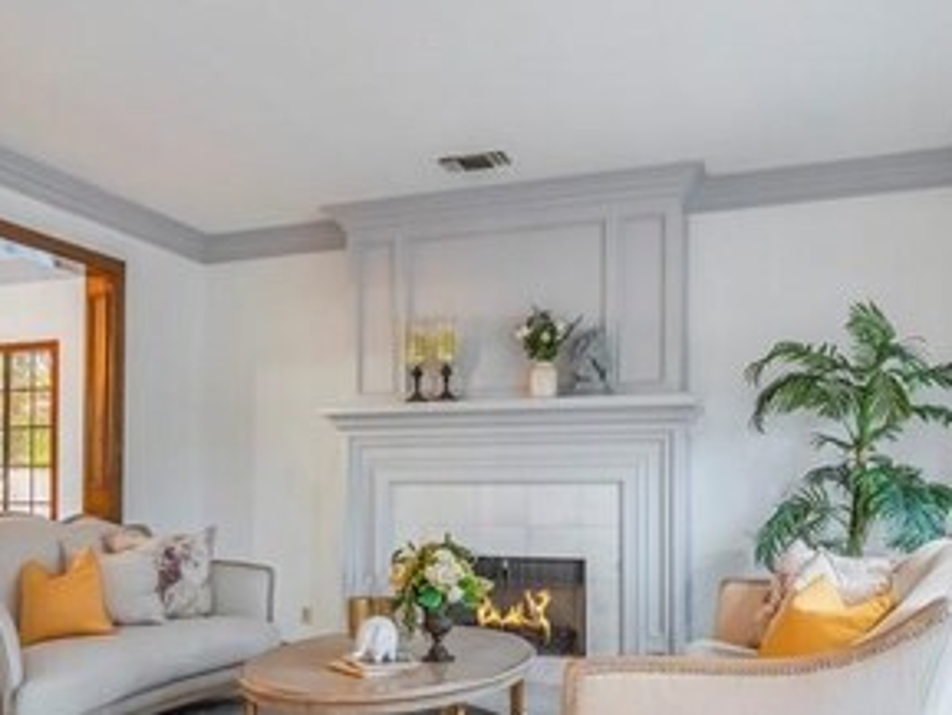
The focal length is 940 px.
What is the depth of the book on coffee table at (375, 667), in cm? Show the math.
Edge pixels: (328, 662), (422, 668)
Actual size ≈ 31.2 cm
Apparent size = √((422 − 328)² + (668 − 662)²) = 94 px
Distance from the camera = focal length × actual size ÷ apparent size = 940 × 31.2 ÷ 94 = 312.0 cm
